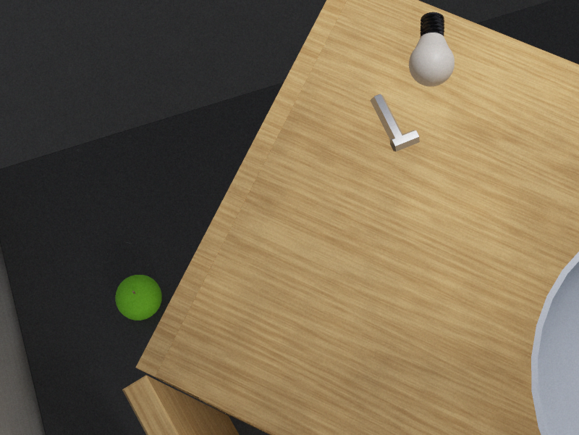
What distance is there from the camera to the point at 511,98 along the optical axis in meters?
0.420

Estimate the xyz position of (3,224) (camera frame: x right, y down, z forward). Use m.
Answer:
(-0.417, 0.010, 1.047)

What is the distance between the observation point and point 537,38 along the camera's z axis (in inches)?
45.30

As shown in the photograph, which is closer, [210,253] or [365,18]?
[210,253]

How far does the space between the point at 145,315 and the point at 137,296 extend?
29 mm

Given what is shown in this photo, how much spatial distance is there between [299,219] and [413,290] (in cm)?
7.3

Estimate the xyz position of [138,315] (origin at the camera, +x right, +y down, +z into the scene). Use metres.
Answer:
(-0.204, 0.132, 0.967)

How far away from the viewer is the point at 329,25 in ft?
1.420

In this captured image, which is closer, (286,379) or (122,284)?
(286,379)

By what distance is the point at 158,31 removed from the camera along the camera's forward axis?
2221 millimetres

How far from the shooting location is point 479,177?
1.330ft

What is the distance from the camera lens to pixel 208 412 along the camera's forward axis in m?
0.640

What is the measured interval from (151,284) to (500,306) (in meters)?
0.664

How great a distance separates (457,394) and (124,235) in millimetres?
753

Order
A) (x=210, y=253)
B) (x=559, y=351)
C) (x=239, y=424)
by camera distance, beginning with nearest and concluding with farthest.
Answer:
(x=559, y=351)
(x=210, y=253)
(x=239, y=424)

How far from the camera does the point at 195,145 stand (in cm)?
108.8

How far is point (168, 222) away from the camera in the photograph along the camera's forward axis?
1.051 metres
